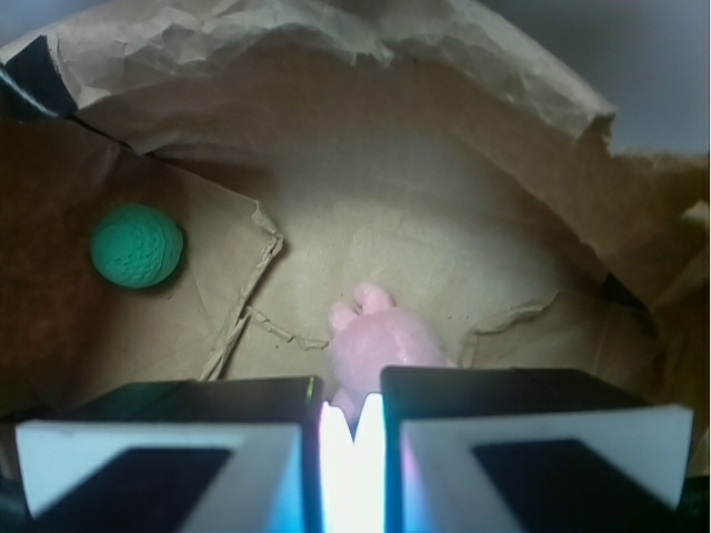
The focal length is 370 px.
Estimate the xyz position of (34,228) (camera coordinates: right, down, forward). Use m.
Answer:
(-0.146, -0.021, 0.166)

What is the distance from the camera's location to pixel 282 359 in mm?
175

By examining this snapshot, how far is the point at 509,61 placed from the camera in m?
0.075

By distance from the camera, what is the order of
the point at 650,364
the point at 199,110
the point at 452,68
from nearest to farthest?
1. the point at 452,68
2. the point at 650,364
3. the point at 199,110

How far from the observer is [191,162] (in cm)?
19.7

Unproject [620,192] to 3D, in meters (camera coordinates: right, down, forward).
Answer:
(0.060, -0.017, 0.073)

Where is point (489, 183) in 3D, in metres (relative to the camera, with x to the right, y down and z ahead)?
(0.064, -0.037, 0.153)

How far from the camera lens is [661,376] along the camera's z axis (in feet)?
0.381

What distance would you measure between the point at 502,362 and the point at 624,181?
0.099 m

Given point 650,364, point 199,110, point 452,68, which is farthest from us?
point 199,110

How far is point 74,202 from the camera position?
0.175m

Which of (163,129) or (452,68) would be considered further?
(163,129)

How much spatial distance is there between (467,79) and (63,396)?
0.242 metres

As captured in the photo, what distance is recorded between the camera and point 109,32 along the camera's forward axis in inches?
3.60

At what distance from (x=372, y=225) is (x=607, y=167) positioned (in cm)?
11.1

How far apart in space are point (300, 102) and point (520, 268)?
119 millimetres

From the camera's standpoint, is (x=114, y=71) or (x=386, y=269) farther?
(x=386, y=269)

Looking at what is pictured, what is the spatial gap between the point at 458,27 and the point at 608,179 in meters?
0.047

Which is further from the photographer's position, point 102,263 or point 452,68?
point 102,263

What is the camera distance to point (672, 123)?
151 mm

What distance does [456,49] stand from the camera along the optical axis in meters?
0.082

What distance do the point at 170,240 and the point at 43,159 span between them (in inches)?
2.48

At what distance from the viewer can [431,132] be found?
0.145m
